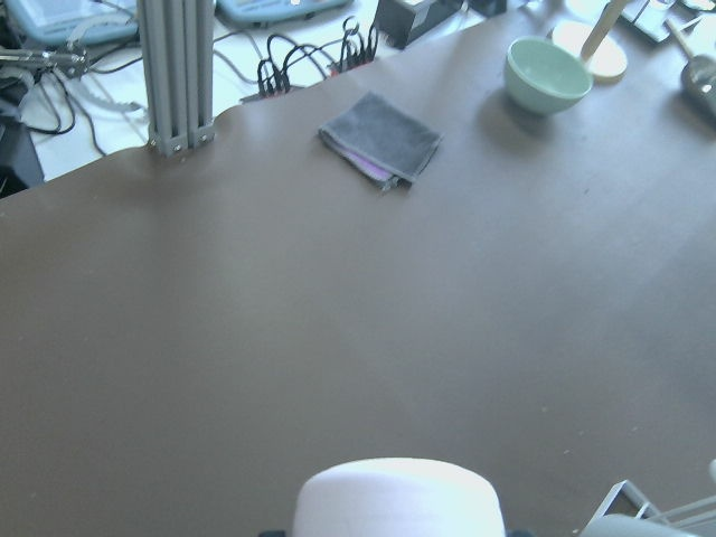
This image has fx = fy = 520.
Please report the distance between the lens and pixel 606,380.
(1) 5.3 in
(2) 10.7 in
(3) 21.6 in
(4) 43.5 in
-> 3
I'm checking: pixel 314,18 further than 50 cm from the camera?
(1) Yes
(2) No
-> 1
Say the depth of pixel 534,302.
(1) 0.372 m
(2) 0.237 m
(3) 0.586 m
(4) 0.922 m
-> 3
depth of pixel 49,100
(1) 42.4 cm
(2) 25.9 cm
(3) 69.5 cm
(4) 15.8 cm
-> 3
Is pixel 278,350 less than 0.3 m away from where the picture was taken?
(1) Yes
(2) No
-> 2
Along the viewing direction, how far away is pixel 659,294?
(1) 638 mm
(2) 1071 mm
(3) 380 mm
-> 1
